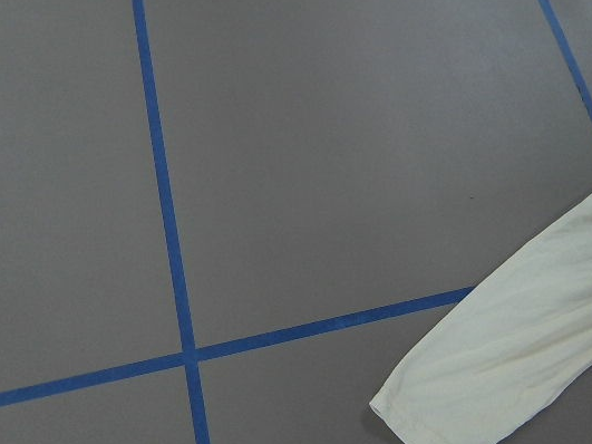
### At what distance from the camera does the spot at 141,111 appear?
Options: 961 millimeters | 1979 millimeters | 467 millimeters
467 millimeters

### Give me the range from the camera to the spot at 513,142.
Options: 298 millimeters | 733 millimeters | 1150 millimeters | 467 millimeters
467 millimeters

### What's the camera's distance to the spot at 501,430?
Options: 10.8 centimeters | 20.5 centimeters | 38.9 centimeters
38.9 centimeters

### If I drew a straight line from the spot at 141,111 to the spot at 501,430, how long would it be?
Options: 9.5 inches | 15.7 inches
15.7 inches

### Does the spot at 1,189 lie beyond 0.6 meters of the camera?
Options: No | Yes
No

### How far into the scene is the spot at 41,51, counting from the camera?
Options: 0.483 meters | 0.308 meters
0.483 meters

